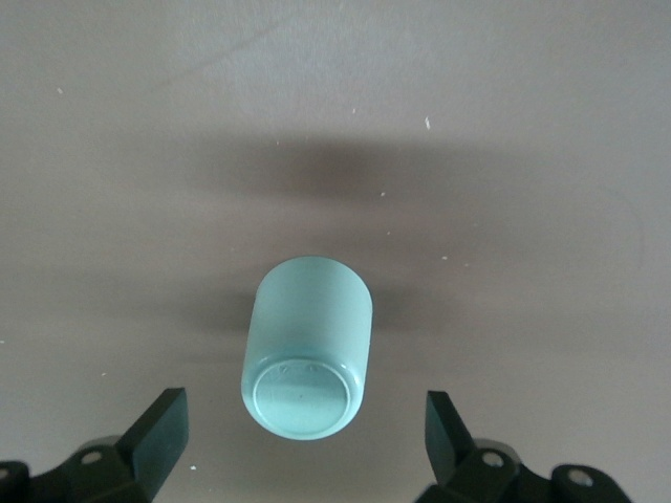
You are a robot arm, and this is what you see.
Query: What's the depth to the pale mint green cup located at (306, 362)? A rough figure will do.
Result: About 0.18m from the camera.
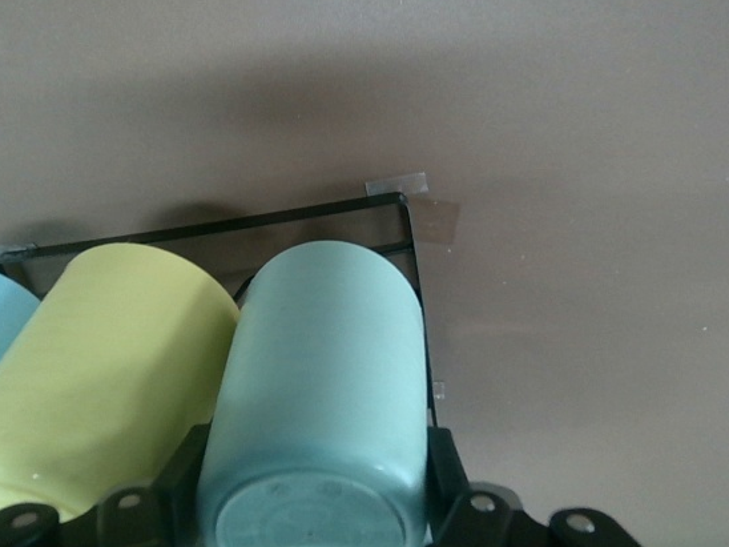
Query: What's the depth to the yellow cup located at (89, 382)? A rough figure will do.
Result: About 0.14m from the camera.
